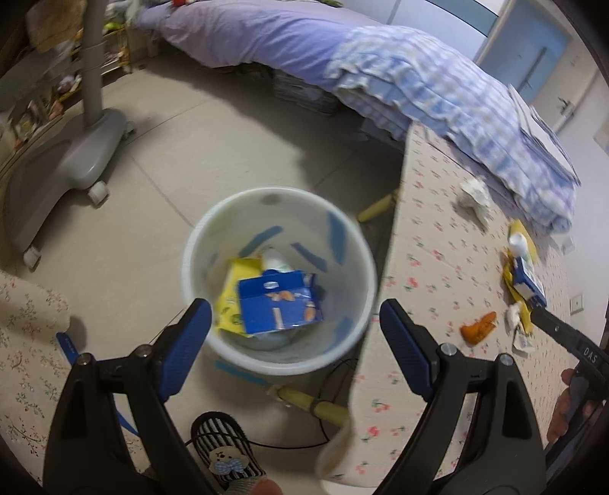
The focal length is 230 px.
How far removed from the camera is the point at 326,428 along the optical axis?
1.266 ft

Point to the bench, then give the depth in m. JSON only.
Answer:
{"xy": [437, 266], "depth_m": 0.243}

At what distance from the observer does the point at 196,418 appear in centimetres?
34.3

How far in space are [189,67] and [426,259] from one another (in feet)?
4.456

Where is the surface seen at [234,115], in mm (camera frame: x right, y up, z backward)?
(-222, 453, -752)

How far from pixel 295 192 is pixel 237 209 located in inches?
2.56

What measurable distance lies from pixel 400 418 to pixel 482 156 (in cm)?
47.2

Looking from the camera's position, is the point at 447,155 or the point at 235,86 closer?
the point at 447,155

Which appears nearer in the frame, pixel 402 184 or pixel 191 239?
pixel 191 239

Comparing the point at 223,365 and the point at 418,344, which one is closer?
the point at 418,344

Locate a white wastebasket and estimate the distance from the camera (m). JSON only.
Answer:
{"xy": [280, 281], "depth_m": 0.293}

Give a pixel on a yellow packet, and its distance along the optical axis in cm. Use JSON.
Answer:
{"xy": [232, 293], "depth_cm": 28.2}

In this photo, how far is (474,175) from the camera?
369mm

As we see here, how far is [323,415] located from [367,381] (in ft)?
0.529

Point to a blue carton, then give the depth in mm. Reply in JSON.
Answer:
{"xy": [280, 304], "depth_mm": 284}

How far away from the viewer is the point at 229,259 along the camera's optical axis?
31.4 cm

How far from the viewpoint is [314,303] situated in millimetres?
291

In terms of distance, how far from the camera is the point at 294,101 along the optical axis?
32.67 inches

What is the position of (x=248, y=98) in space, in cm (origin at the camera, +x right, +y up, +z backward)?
(-19.2, 57.8, -81.9)

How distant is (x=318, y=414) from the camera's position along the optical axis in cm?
27.5

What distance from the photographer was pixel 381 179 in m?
0.752
